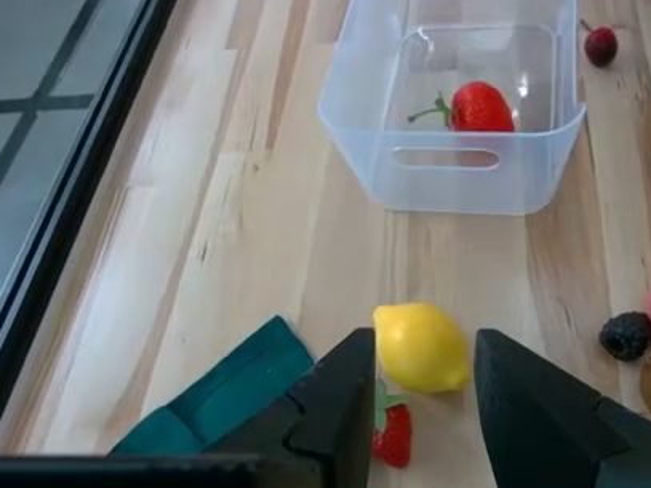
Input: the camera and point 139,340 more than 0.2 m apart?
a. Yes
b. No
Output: a
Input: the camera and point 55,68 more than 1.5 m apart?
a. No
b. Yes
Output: b
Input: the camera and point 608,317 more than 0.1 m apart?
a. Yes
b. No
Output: a
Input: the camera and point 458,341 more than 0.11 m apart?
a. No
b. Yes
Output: b
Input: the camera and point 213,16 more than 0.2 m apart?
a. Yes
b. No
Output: a
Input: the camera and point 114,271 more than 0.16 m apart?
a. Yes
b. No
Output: a
